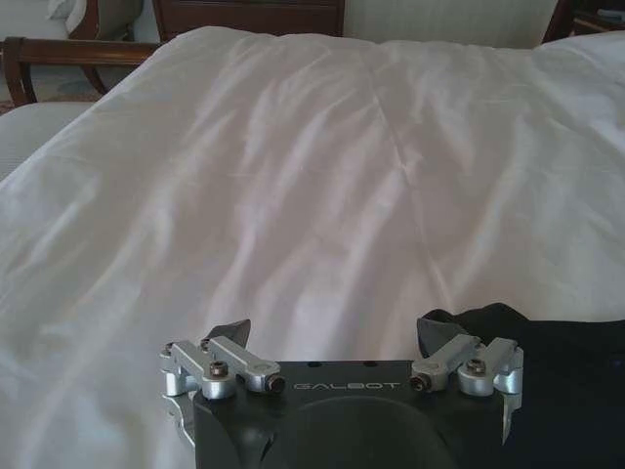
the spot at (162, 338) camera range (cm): 29
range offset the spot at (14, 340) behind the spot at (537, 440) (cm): 4
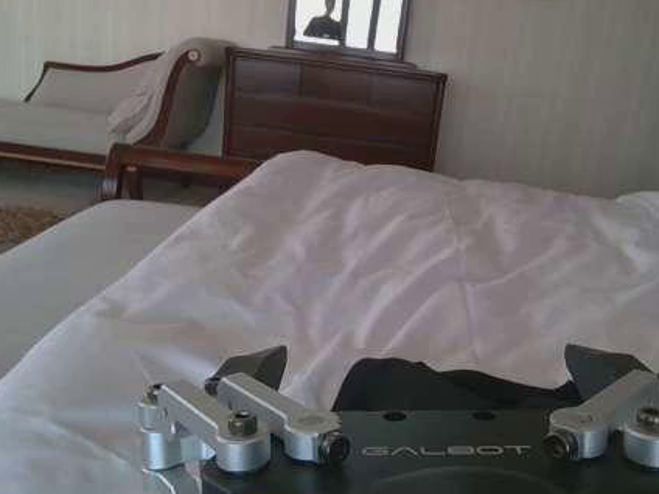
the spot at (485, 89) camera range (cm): 351
